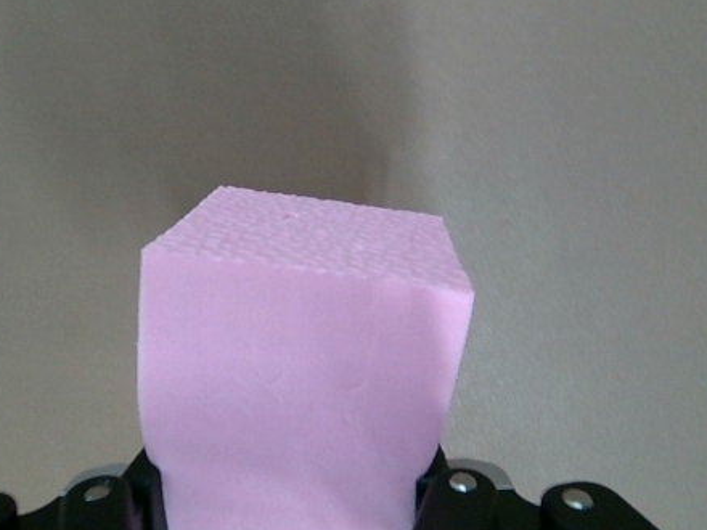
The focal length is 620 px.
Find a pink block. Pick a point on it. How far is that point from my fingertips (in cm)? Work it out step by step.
Where the fingertips would meet: at (298, 427), depth ≈ 16.4 cm
Pink block: at (306, 320), depth ≈ 11.0 cm
Forward = object depth − fingertip depth = 11.0 − 16.4 = -5.4 cm
Right of the fingertips ≈ 0.5 cm
Down from the fingertips ≈ -3.9 cm
Straight-line distance = √(forward² + right² + down²) = √((-5.4)² + 0.5² + (-3.9)²) = 6.7 cm
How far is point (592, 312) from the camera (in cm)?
23.2
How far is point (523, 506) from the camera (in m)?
0.112
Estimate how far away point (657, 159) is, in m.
0.224
